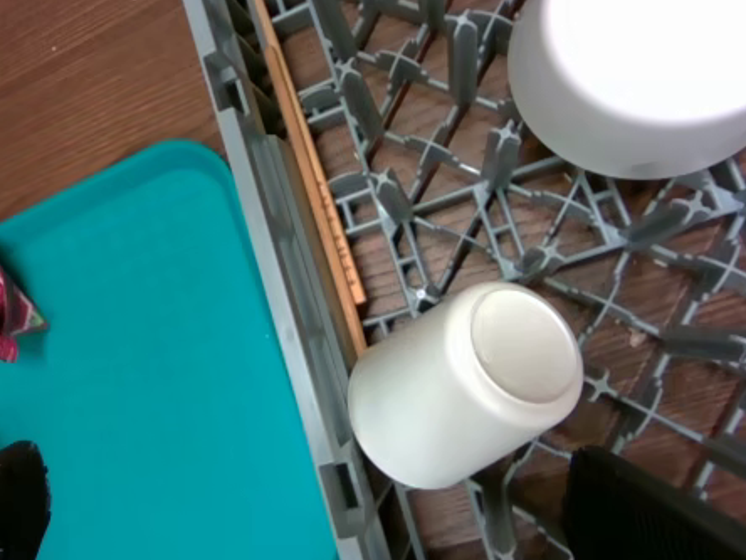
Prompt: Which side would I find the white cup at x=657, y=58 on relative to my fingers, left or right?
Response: From what I can see, right.

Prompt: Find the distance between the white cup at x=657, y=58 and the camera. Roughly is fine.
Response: Somewhere near 20 cm.

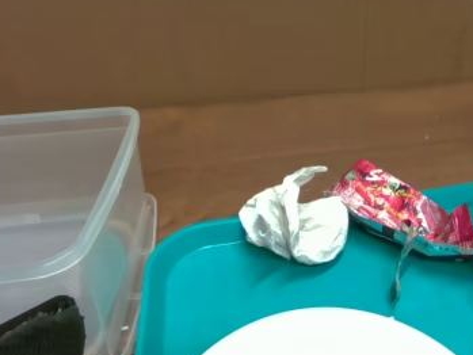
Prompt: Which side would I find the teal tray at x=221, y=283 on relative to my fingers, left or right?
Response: From what I can see, left.

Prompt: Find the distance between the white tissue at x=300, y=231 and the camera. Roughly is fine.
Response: Somewhere near 33 cm.

